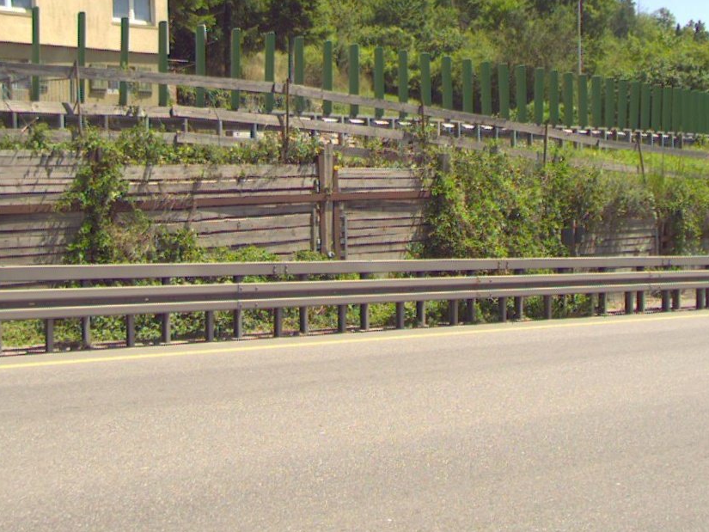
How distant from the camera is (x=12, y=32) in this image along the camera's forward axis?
24.2 metres

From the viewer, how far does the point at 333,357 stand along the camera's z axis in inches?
345

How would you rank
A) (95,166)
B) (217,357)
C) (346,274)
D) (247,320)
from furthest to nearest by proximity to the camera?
(346,274), (247,320), (95,166), (217,357)

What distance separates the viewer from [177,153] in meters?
11.1

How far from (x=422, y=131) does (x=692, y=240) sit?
7.44m

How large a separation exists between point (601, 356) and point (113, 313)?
560 cm

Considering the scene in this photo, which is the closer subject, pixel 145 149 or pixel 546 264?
pixel 145 149

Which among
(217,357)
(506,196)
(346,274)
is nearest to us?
(217,357)

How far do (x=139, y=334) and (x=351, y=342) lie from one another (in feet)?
8.17

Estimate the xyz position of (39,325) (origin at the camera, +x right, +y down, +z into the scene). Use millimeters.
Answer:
(-3694, 680, 9561)

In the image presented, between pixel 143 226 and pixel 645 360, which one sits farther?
pixel 143 226

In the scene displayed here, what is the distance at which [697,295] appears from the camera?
16.7m

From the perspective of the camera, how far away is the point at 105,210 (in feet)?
34.2

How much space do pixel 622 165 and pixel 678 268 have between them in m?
2.63

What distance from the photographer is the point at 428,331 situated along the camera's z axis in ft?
35.8

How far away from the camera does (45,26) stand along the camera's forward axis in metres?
25.0

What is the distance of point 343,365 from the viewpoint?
27.5 ft

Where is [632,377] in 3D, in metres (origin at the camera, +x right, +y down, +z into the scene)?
(2.53, 0.98, 8.33)

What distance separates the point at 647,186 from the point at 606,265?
1.92 m

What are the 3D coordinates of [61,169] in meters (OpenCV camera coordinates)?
(-3.62, -1.13, 10.02)

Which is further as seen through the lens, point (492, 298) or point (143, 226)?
point (492, 298)

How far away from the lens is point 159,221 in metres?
10.9

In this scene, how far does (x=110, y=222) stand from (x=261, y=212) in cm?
230
